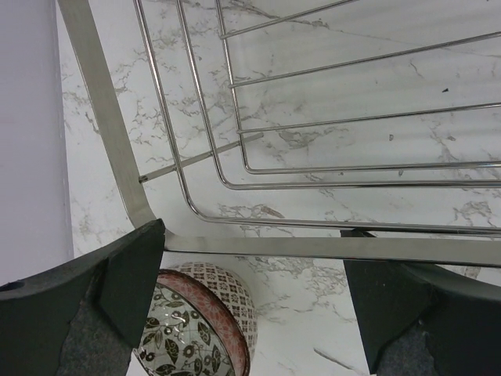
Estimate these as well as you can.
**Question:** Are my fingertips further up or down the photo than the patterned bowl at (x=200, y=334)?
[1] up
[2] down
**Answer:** [1]

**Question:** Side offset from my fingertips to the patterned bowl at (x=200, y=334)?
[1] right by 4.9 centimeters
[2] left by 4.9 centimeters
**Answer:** [2]

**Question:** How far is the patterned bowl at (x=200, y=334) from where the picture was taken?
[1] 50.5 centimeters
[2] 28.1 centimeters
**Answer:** [2]

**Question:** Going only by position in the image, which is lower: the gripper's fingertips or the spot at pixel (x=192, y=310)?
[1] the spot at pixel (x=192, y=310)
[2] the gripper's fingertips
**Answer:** [1]

